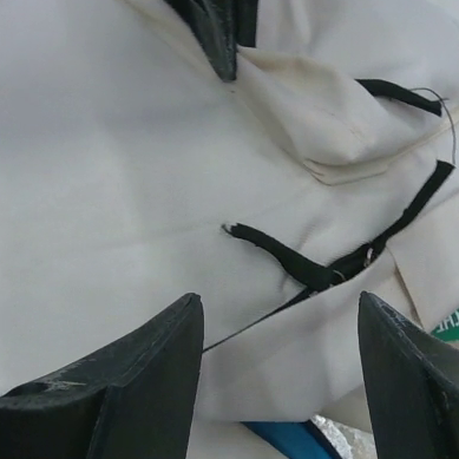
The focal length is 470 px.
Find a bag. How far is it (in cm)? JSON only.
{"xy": [82, 168], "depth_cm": 19.3}
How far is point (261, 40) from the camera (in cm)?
23.9
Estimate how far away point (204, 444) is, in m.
0.222
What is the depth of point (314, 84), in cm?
19.7
